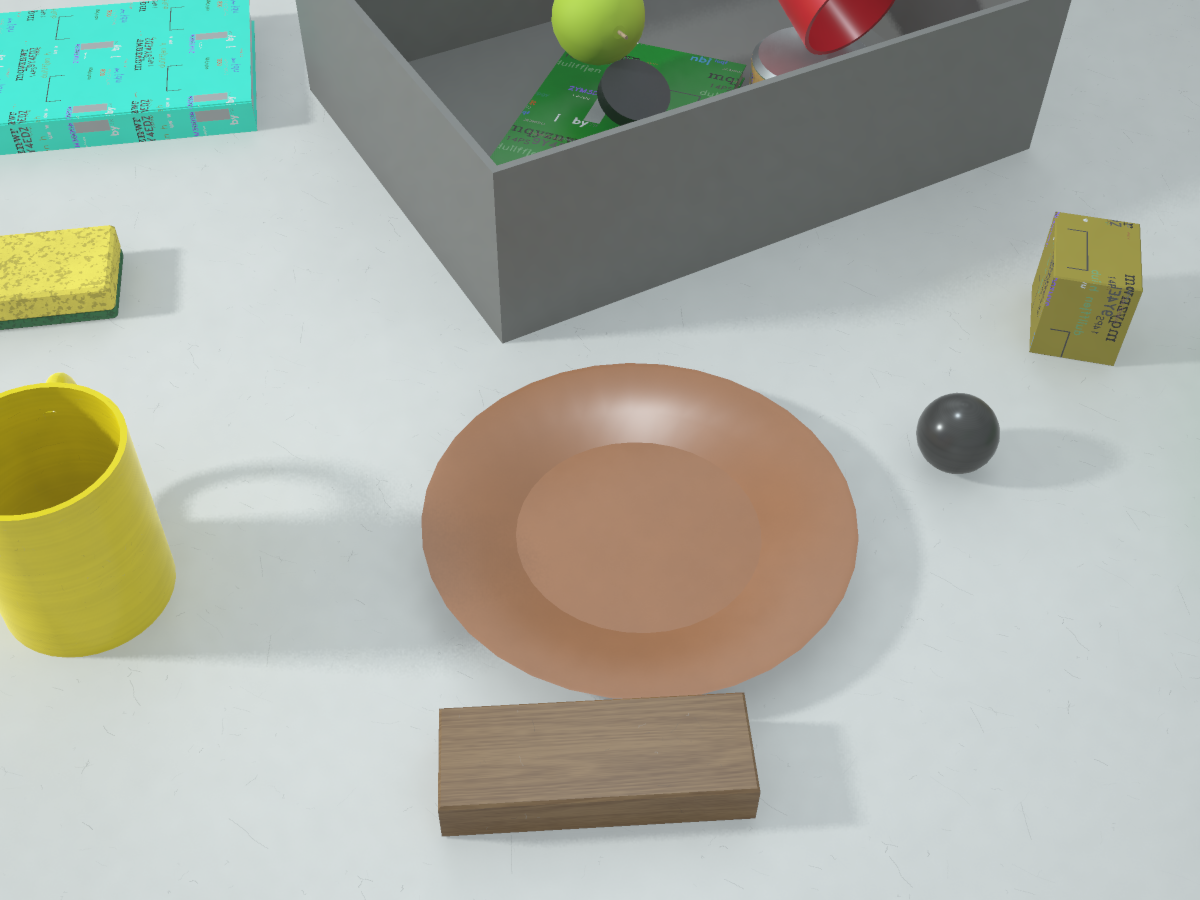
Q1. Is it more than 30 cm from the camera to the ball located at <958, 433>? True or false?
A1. True

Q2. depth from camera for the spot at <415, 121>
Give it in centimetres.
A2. 79.7 cm

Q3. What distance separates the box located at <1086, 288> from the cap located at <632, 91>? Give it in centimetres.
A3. 32.8 cm

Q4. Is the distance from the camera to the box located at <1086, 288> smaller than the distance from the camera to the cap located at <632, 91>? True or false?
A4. True

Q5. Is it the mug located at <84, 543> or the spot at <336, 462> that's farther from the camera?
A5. The spot at <336, 462>

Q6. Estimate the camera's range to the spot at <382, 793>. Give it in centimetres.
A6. 60.8 cm

